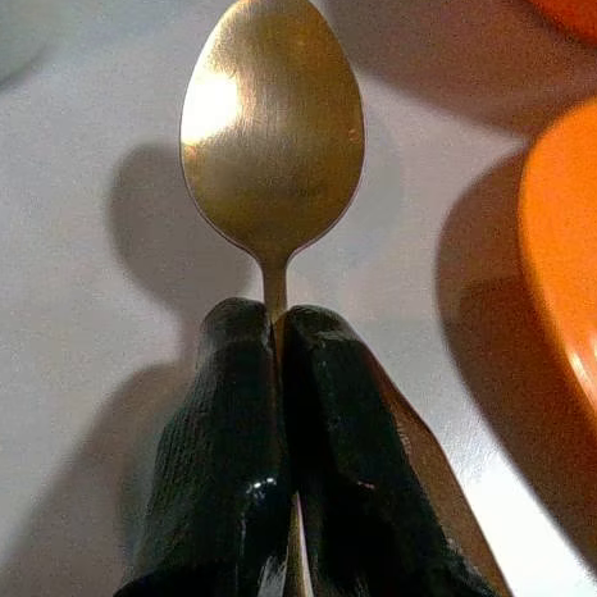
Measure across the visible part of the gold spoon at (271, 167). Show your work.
Actual size ≈ 4.1 cm
Endpoints: (181, 127), (347, 202)
Size in pixels = √((347 - 181)² + (202 - 127)²) = 182 px
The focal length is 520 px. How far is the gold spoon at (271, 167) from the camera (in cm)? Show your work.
Depth = focal length × actual size / size in pixels = 520 × 4.1 / 182 = 11.7 cm
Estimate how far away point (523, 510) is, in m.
0.105
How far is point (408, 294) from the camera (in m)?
0.125
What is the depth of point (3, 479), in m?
0.100
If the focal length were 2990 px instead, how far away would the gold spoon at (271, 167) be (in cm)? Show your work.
Depth = focal length × actual size / size in pixels = 2990 × 4.1 / 182 = 67.4 cm
